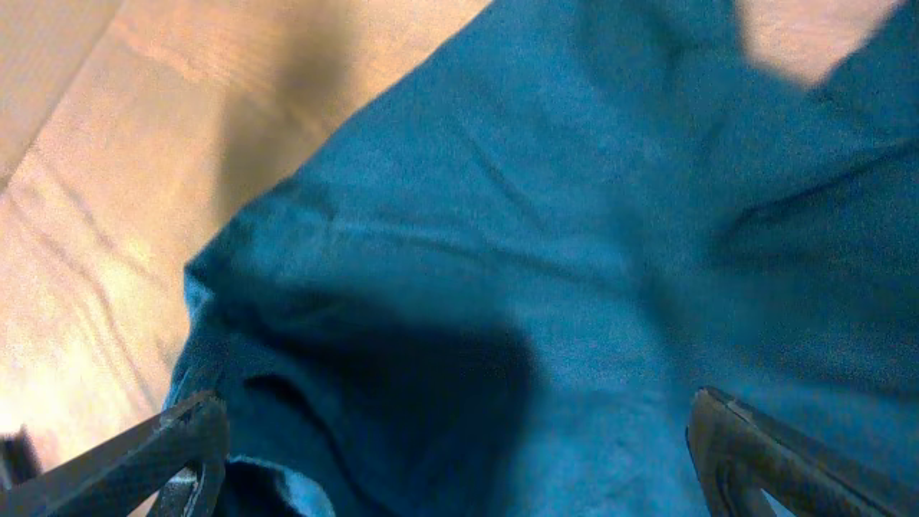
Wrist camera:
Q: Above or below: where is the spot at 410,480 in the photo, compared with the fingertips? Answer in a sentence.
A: The spot at 410,480 appears below the fingertips in the photo.
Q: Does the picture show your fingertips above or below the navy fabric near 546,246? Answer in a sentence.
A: In the picture, the fingertips are below the navy fabric near 546,246.
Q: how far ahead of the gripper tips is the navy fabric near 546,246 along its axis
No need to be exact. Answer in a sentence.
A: The forward distance from the fingertips along the tool axis to the navy fabric near 546,246 is 16 cm.
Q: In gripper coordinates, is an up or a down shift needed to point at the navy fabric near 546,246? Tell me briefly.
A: Move the gripper down.
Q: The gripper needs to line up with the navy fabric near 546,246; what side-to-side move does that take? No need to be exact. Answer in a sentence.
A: I need to move sideways to line up with the navy fabric near 546,246, and the move is 5 cm to the right.
